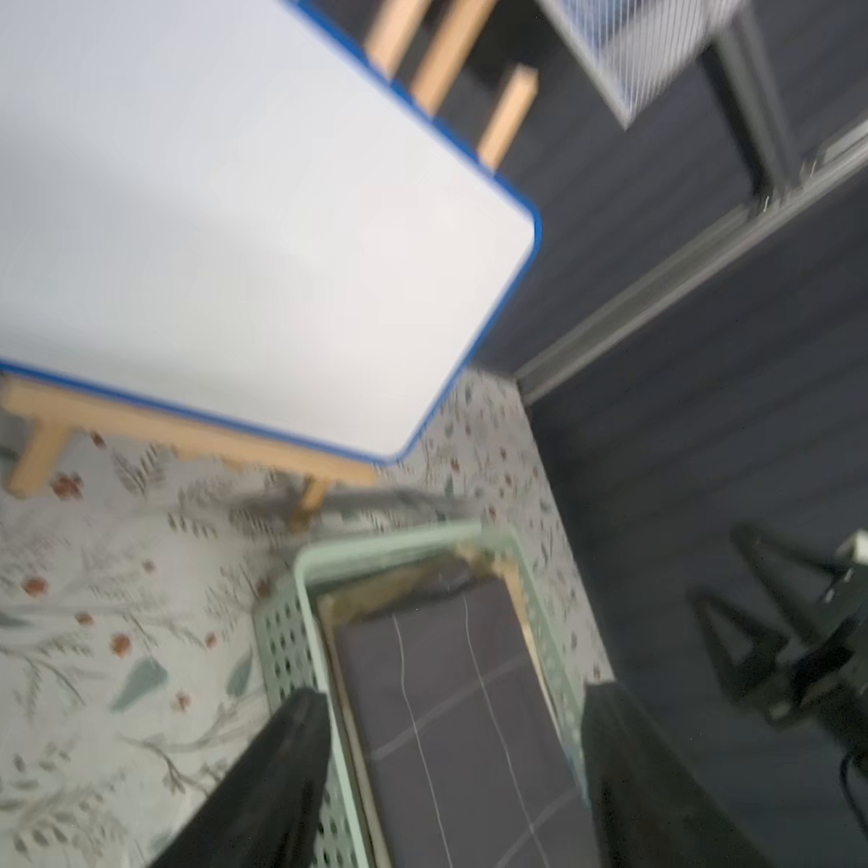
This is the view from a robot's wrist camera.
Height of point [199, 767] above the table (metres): 0.00
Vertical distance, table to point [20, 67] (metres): 0.20
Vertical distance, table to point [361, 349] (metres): 0.16
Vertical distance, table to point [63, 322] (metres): 0.11
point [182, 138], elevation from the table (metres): 0.21
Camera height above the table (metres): 0.36
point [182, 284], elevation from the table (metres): 0.15
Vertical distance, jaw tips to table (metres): 0.28
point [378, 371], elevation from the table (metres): 0.15
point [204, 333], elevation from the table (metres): 0.13
